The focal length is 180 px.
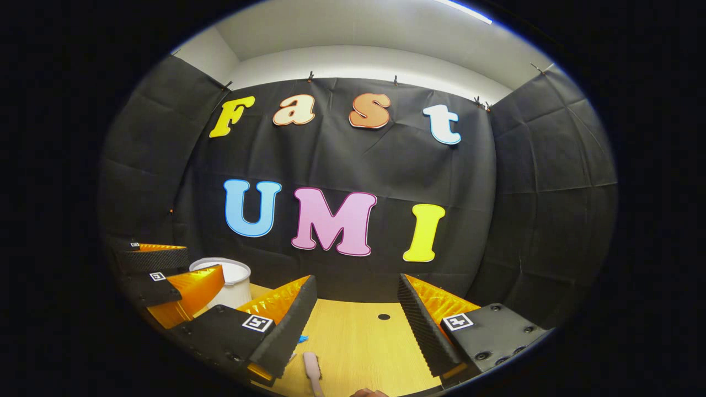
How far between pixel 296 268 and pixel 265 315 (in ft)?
2.930

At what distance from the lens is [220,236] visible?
2.845 ft

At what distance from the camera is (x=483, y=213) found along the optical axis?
82.4cm

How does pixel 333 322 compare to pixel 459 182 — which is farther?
pixel 459 182

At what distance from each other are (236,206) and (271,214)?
0.823 feet

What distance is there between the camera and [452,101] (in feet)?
3.055

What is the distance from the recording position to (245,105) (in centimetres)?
95.6

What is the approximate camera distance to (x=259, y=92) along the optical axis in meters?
0.974

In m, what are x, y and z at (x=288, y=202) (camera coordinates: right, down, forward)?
(-0.345, -0.001, 0.880)

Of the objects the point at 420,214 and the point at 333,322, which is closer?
the point at 333,322

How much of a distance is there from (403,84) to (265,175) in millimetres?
1150

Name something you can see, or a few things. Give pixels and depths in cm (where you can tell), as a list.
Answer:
- broom (312,370)
- bin (228,286): 39.0 cm
- desktop (364,341)
- blue scrap (302,338)

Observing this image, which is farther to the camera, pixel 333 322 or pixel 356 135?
pixel 356 135

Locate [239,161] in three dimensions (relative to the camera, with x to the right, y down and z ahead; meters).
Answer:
(-0.710, -0.293, 0.905)

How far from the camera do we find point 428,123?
2.960 feet

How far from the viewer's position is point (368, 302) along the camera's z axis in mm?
821

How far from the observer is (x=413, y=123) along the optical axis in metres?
0.905

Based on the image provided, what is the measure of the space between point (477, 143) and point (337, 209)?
0.995 meters
